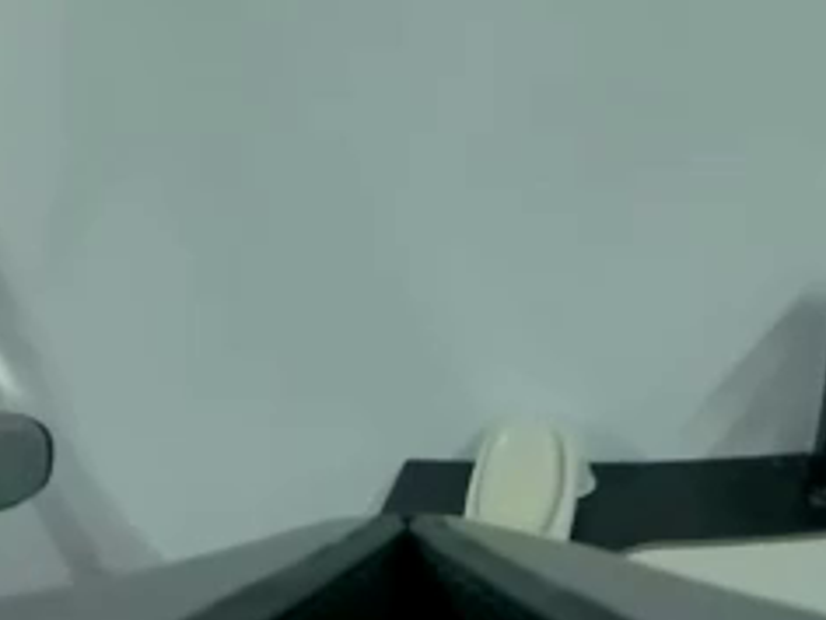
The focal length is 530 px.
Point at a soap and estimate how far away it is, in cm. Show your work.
Position in the image: (516, 474)
Endpoints: (475, 466), (588, 490)
Size in pixels = √((588 - 475)² + (490 - 466)²) = 116 px
Real size ≈ 8.9 cm
Depth = focal length · real size / size in pixels = 530 · 8.9 / 116 = 40.7 cm
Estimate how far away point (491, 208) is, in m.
0.411
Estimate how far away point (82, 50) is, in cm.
48.3
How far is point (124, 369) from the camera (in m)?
0.602
